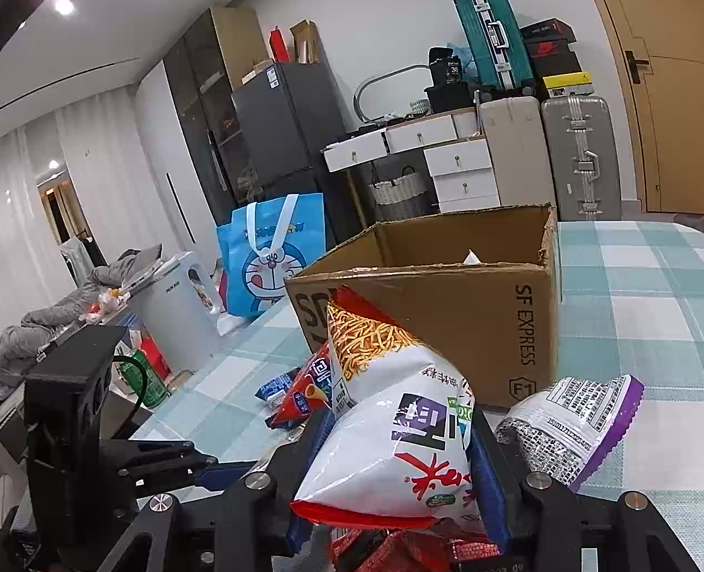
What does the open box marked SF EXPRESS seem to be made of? It seems to be made of brown corrugated cardboard.
From this vantage point, how far off is the blue cartoon tote at [271, 261] (meters)? Leave out the unit. 0.752
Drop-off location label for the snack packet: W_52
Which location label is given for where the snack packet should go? The snack packet should go to W_52.
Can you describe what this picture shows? A black gripper holds a white and red snack packet above a checked tablecloth, with other snack packets and an open box nearby and a room with suitcases, drawers and a cartoon tote bag behind.
The table at [685, 338] or the red packet at [409, 570]: which one is farther away from the camera? table
Could you estimate how far the spot at pixel [508, 171] is from the camera (meters)? Leave out the unit. 1.725
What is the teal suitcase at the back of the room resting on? The teal suitcase is resting on top of another upright suitcase.
Order the grey-and-purple bag at [575, 426] and the box at [437, 294] by distance to the camera: which is closest? grey-and-purple bag
